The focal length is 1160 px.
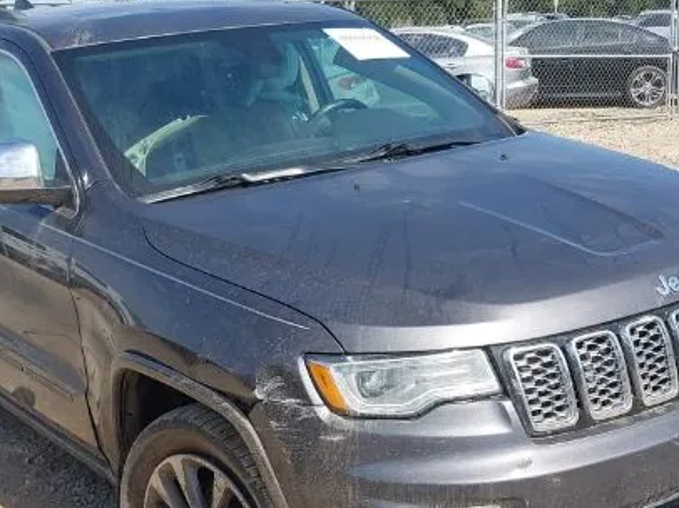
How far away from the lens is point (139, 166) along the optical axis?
354 cm

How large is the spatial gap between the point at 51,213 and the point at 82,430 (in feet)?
2.30

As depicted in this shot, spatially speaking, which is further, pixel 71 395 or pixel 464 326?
pixel 71 395

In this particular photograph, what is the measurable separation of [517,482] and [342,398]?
0.44 meters

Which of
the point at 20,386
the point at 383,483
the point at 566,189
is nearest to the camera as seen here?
the point at 383,483

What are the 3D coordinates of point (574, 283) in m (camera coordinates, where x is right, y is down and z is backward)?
(0.56, 0.07, -2.77)

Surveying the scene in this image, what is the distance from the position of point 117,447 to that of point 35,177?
859 millimetres

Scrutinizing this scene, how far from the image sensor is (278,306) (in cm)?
278

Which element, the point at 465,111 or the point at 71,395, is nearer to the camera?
the point at 71,395

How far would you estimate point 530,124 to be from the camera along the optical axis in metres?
16.4

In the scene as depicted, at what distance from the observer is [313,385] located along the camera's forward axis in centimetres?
266

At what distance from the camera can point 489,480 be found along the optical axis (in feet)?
8.44

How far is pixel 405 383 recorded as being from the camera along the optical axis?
2.64 meters

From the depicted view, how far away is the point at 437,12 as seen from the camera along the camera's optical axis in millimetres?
19012

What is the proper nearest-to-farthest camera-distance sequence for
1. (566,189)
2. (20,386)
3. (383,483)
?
(383,483) → (566,189) → (20,386)

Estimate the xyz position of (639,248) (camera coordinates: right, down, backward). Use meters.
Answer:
(0.77, -0.01, -2.97)

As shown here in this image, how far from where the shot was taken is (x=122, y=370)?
3238 mm

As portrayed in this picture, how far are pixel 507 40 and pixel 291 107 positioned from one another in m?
13.8

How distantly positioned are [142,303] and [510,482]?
1.14m

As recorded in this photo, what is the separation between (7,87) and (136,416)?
1.43 metres

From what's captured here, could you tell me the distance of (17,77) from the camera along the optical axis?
13.2ft

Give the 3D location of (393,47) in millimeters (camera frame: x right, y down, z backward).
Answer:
(212, -803, -4562)

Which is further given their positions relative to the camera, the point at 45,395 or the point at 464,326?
the point at 45,395
